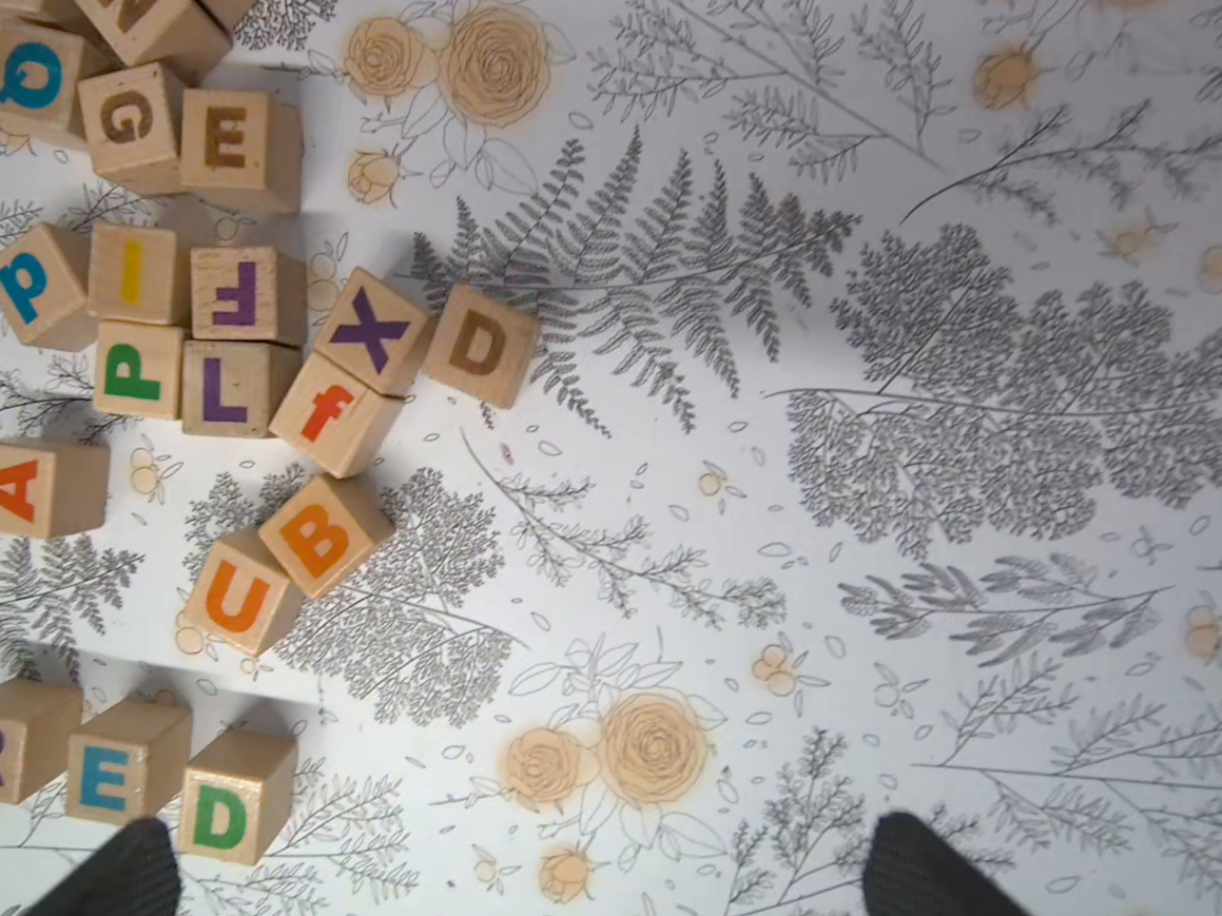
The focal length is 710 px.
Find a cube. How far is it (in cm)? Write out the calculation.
Pixel: (41, 484)
Opposite edges: (36, 536), (43, 440)
Apparent span = sqrt((43 - 36)^2 + (536 - 440)^2) = 96 px
Real span ≈ 3.1 cm
Distance from the camera = focal length * real span / apparent span = 710 * 3.1 / 96 = 22.9 cm
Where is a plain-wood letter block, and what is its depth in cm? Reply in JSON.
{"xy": [13, 725], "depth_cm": 24.8}
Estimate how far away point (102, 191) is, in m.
0.267
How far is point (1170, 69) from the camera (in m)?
0.237
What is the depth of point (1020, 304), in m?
0.244
